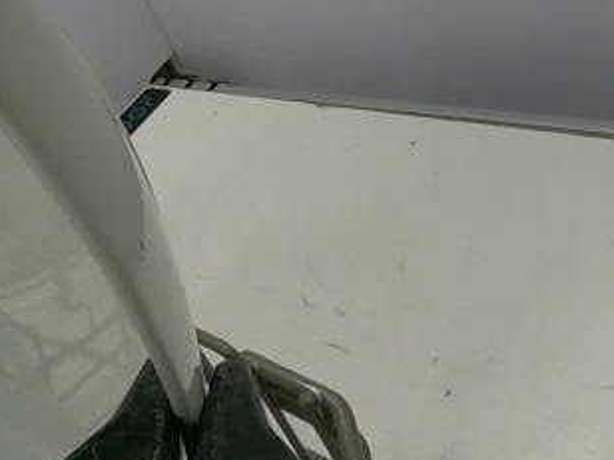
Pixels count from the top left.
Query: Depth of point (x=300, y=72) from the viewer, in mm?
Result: 655 mm
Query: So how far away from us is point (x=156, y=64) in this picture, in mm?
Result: 723 mm
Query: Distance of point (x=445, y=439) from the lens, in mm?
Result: 373 mm
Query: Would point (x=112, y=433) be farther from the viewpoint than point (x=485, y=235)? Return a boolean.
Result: false
